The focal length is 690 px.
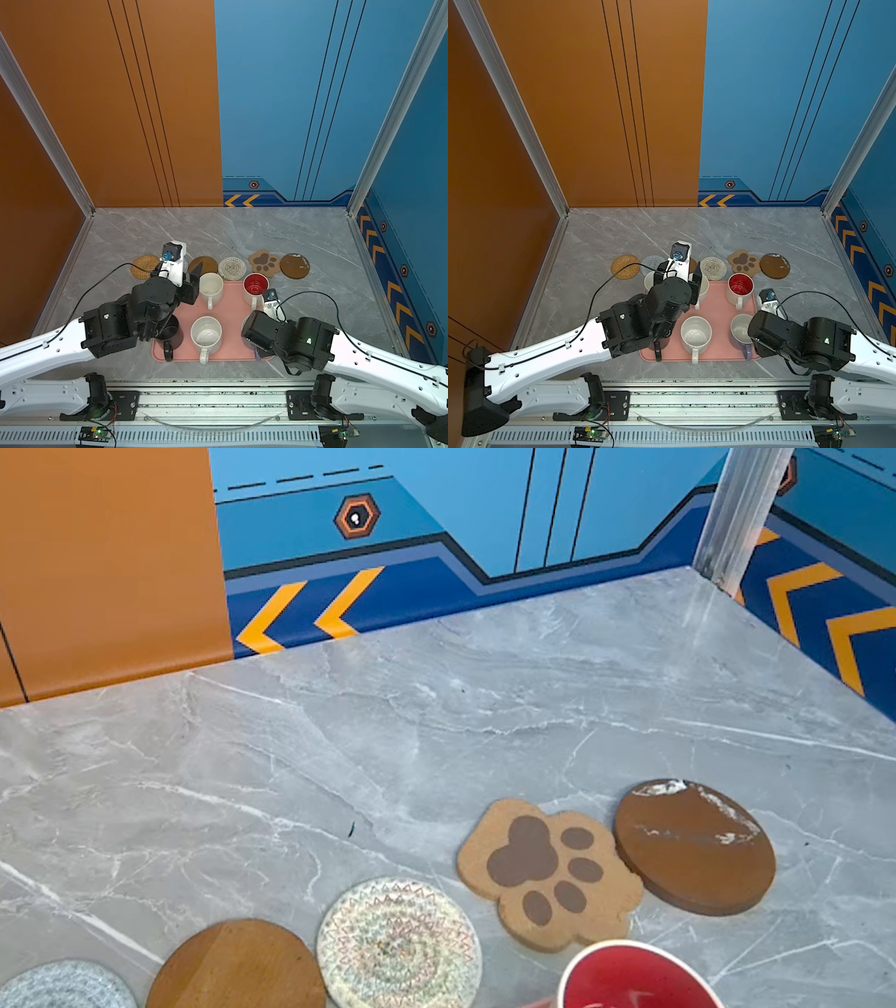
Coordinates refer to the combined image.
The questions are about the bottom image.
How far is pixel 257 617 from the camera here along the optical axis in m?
0.67

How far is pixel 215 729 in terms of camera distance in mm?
585

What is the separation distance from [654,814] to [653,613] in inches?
11.33

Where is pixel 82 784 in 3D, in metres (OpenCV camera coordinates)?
(-0.299, 0.043, 0.524)

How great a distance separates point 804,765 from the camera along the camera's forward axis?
0.63m

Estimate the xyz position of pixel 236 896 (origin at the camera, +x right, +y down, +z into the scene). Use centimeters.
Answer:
(-15.1, 11.0, 47.3)

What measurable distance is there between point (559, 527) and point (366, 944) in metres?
0.49

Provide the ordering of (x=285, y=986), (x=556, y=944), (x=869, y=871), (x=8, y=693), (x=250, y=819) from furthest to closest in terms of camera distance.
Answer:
(x=8, y=693) > (x=869, y=871) > (x=250, y=819) > (x=556, y=944) > (x=285, y=986)

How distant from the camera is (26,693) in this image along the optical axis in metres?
0.60

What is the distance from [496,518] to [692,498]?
0.839 feet

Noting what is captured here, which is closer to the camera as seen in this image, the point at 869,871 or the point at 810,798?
the point at 869,871

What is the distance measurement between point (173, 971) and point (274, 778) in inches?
6.78

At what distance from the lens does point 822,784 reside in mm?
617

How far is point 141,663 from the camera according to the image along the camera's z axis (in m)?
0.64

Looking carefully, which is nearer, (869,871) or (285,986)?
(285,986)

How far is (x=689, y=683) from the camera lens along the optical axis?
2.289 feet

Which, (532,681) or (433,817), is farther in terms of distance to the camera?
(532,681)

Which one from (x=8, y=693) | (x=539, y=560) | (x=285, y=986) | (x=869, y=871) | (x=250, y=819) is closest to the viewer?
(x=285, y=986)

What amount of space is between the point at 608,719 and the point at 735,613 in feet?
0.80

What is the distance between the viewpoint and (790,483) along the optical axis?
0.80 m

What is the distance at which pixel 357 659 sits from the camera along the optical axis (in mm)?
673

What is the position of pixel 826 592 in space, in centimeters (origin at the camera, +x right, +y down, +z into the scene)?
(39.0, -13.8, 79.4)

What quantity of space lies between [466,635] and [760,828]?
1.016 ft
